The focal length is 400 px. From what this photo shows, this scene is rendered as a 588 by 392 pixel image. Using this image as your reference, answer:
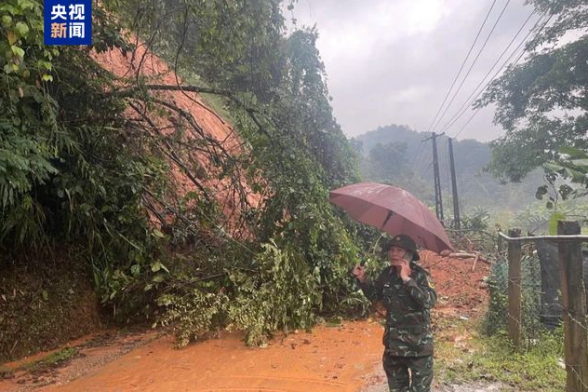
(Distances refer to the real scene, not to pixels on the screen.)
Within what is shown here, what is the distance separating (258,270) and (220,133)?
837 cm

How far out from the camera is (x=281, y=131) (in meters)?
6.32

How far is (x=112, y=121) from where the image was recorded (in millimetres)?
5526

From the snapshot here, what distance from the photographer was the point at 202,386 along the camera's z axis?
153 inches

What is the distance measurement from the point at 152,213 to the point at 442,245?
5633 mm

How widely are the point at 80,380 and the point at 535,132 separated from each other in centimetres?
1855

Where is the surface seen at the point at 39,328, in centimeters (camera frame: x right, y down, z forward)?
(-311, 162, 490)

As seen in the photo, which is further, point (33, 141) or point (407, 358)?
point (33, 141)

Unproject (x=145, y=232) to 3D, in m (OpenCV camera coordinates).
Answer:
(-2.10, 0.51, 5.68)

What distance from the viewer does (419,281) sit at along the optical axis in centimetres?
276

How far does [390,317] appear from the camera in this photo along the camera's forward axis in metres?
2.83

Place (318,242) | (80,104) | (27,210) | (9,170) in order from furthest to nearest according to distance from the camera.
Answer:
(318,242) → (80,104) → (27,210) → (9,170)

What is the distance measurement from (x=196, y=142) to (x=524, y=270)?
211 inches

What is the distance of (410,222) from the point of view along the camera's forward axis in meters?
2.64

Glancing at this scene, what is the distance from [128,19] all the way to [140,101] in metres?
1.45

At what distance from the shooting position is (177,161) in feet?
24.8

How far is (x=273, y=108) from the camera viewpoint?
21.0ft

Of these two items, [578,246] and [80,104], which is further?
[80,104]

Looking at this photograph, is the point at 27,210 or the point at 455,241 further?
the point at 455,241

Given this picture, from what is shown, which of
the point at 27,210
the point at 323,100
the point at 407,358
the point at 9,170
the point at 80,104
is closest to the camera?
the point at 407,358

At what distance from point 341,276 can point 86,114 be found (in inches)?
171

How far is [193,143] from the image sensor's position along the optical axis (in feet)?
22.6

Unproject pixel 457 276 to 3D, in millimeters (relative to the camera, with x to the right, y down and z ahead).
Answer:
(4152, 2034, 10198)
